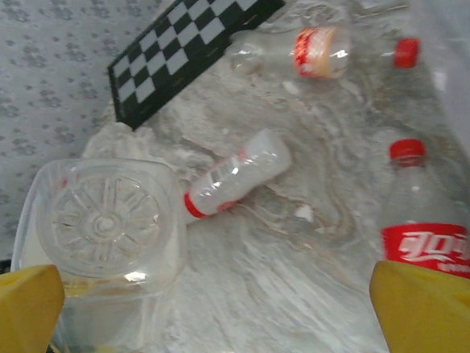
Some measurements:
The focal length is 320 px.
[request] What's the left-right and up-down distance between where the gripper is pointing and the red cap @ (408, 47) (centimeters)? Roughly is fine. Return JSON. Count right and up as positive.
[reply] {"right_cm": 20, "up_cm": 4}
[request] To get my fingers lined up with the red-labelled bottle @ (422, 223), which way and how far do I move sideways (centimeters)? Roughly is fine. Return JSON. Positive means right.
[reply] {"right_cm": 16}
[request] Depth estimate for the red cap @ (408, 47), please. Answer in centimeters. Roughly is fine. Return JSON.
[reply] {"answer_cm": 32}
